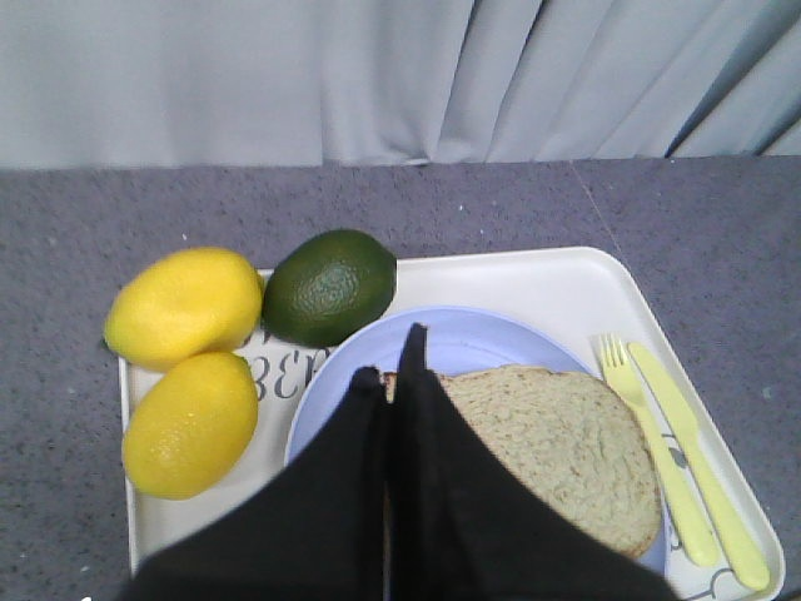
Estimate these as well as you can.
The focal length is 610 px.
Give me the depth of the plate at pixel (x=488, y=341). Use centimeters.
Approximately 42.7 cm.
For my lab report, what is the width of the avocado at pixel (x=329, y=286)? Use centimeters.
I'd say 6.0 cm.
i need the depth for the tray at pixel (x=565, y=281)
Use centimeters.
I'd estimate 48.8 cm.
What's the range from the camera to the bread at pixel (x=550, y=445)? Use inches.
Depth: 12.9 in.
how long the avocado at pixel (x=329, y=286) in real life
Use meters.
It's 0.088 m long.
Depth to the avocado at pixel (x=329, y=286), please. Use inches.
13.9 in.
